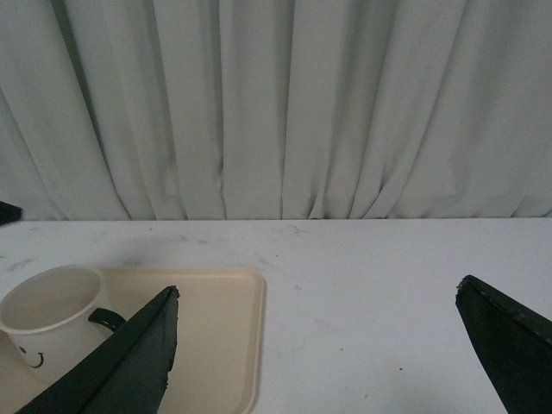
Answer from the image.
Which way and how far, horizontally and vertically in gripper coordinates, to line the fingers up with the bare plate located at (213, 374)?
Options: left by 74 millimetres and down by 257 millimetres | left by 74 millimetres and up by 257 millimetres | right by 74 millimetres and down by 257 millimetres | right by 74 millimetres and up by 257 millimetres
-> left by 74 millimetres and down by 257 millimetres
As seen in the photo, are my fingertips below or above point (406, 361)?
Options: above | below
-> above
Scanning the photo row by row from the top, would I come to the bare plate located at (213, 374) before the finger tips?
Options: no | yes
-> no
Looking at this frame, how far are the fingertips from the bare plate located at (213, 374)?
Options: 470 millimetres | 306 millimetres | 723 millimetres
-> 306 millimetres
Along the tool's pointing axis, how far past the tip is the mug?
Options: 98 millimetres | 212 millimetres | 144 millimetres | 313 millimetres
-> 144 millimetres
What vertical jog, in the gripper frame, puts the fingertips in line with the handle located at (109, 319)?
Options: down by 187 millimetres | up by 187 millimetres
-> down by 187 millimetres
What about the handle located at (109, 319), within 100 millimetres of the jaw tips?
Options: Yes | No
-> No
